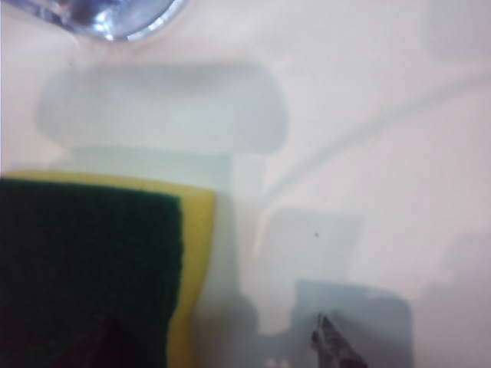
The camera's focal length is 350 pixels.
Estimate the left/right move needed to align the gripper with the sponge.
(A) left: 28 millimeters
(B) right: 28 millimeters
Answer: A
I'd like to know the vertical offset, gripper frame, from my fingers' line to the sponge. No need to be exact.
Answer: Up: 19 millimeters
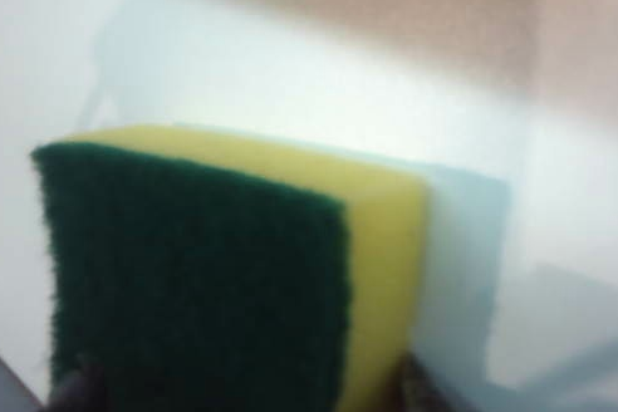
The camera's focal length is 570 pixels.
Estimate the left/right move needed to align the gripper with the yellow sponge. No need to be exact.
Answer: Right: 19 millimeters
I'd like to know the vertical offset, gripper frame, from my fingers' line to the yellow sponge.
(A) up: 31 millimeters
(B) down: 31 millimeters
Answer: A
